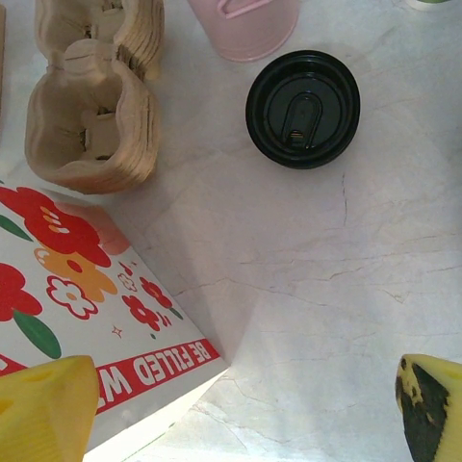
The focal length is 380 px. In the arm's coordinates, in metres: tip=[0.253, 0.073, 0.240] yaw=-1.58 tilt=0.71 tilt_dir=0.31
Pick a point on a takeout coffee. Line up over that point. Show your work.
Takeout coffee: pixel (302, 107)
Spot straight below the gripper: (317, 331)
Gap right in the picture ≈ -0.001 m
Gap up in the picture ≈ 0.182 m
Picture right, in the arm's axes = (cos(yaw), sin(yaw)) = (cos(-1.58), sin(-1.58)) = (-0.009, -1.000)
Picture up, in the arm's axes = (-sin(yaw), cos(yaw)) = (1.000, -0.009)
Move = gap right × picture right + gap up × picture up = -0.001 × (-0.009, -1.000) + 0.182 × (1.000, -0.009) = (0.182, -0.001) m
Goal = tip + move = (0.253, 0.073) + (0.182, -0.001) = (0.435, 0.072) m
Length of the move = √(0.182² + (-0.001)²) = 0.182 m
Already lined up (within 0.02 m)? 0.182 ≥ 0.02, so no
